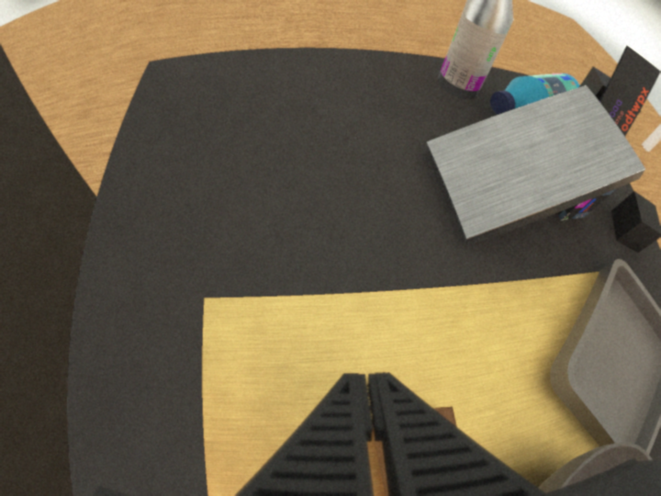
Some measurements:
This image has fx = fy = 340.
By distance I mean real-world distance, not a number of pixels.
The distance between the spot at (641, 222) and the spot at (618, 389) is 19 centimetres.
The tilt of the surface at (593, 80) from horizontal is 89°.
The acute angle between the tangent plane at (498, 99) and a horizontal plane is 90°.
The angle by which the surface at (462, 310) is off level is 0°.
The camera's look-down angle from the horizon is 63°.
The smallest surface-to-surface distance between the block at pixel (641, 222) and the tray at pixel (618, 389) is 5 centimetres.
